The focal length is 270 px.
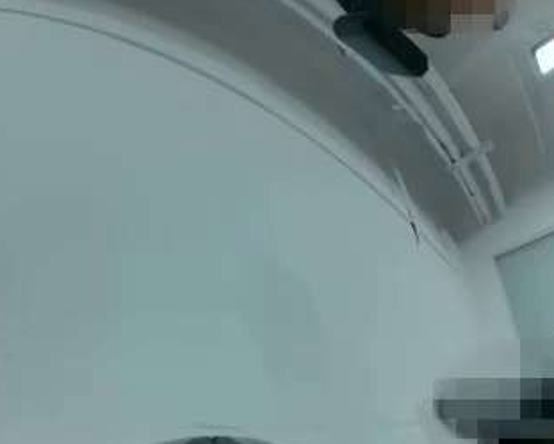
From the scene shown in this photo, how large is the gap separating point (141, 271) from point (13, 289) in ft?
0.661

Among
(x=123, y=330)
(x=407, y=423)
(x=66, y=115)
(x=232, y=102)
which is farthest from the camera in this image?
(x=232, y=102)

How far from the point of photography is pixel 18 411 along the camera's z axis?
171 millimetres

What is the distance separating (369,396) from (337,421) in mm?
157

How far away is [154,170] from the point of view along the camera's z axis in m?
0.545

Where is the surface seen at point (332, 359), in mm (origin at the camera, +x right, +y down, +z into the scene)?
(143, 311, 585)

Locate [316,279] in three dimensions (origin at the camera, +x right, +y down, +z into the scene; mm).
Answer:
(104, 142, 697)

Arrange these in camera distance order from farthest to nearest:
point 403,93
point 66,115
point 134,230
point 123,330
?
point 403,93
point 66,115
point 134,230
point 123,330

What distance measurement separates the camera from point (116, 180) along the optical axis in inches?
18.41

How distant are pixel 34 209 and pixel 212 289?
0.341 metres

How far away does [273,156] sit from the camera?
2.944ft

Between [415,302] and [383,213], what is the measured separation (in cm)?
43.2

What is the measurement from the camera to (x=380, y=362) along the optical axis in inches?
28.12

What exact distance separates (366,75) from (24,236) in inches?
98.10

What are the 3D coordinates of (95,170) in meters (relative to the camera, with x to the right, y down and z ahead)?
(-0.331, -0.118, 0.450)

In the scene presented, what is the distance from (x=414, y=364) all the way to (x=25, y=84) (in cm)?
139.7

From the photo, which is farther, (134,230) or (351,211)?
(351,211)

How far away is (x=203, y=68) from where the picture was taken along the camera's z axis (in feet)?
3.183

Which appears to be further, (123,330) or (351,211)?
(351,211)

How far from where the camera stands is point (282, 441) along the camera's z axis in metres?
0.387

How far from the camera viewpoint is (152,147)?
579 millimetres

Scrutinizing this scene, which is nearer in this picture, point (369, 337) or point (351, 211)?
point (369, 337)

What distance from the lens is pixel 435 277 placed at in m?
1.478
